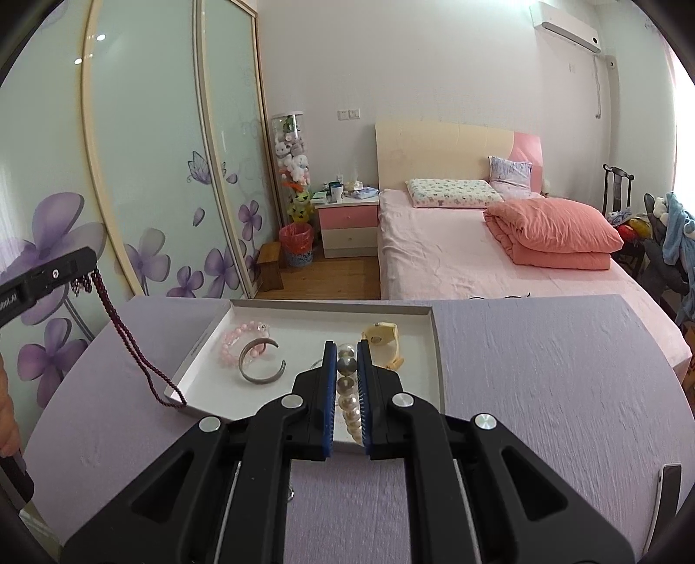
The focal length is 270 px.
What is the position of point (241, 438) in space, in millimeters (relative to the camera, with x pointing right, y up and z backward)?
(-30, -44, -62)

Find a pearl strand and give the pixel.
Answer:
(347, 390)

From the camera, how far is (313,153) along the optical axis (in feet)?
6.633

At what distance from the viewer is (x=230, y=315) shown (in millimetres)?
417

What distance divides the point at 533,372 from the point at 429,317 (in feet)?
0.561

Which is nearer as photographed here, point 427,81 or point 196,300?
point 196,300

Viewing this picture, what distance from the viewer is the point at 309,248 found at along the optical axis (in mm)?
2009

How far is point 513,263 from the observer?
106.6 cm

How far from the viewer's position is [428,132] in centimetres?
179.4

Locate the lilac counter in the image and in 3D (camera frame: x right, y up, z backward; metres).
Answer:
(542, 390), at (0.248, -0.137, -0.250)

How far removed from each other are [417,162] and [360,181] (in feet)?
1.605

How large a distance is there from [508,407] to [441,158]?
2.064m

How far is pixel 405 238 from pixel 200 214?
1.084 meters

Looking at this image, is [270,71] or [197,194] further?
[270,71]

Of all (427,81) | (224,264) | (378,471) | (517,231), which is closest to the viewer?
(378,471)

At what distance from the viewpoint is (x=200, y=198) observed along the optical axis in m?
1.216

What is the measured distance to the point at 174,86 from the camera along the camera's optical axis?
0.833 meters

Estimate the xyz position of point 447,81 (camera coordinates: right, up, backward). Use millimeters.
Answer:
(805, 1599, -1582)

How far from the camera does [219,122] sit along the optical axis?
1268 millimetres
